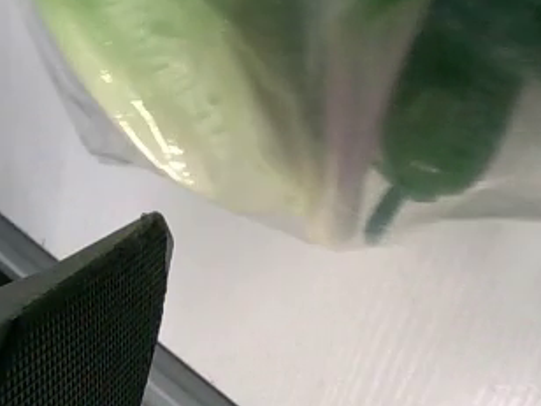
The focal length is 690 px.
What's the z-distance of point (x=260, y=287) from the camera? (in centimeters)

29.2cm

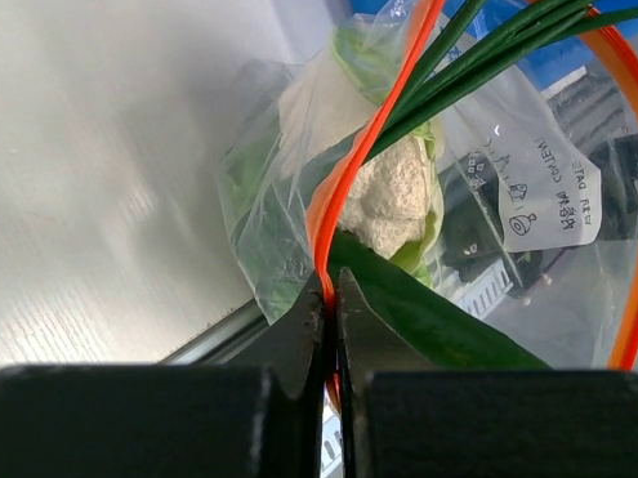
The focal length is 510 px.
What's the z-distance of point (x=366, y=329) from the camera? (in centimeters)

10.0cm

